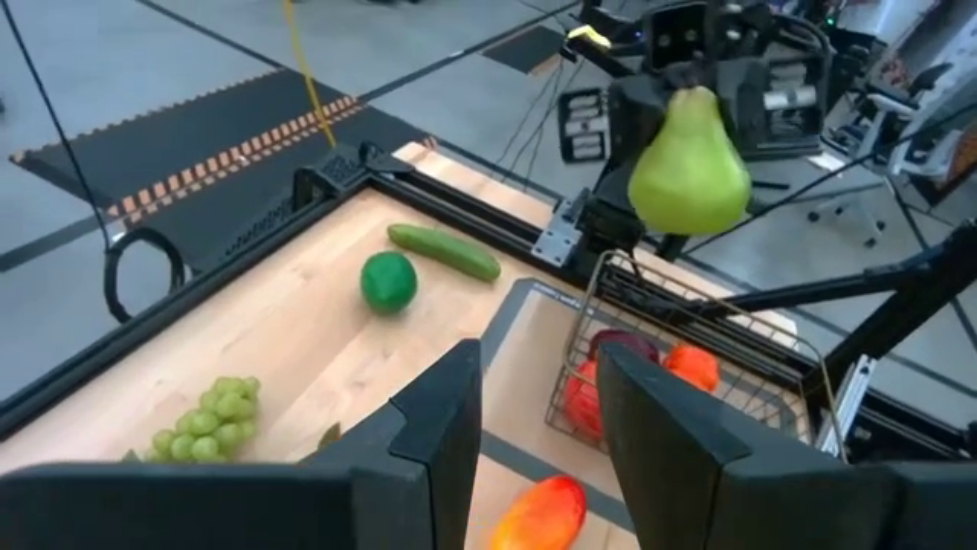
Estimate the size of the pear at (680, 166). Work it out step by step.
True size ≈ 7.0 cm
Opposite edges: (662, 124), (709, 234)
Size in pixels = √((709 - 662)² + (234 - 124)²) = 120 px
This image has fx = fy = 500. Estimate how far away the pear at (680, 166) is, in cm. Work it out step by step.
Depth = focal length · true size / size in pixels = 500 · 7.0 / 120 = 29.2 cm
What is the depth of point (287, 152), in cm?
222.0
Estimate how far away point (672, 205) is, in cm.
29.2
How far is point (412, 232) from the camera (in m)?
0.685
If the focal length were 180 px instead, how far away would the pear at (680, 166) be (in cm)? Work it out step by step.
Depth = focal length · true size / size in pixels = 180 · 7.0 / 120 = 10.5 cm
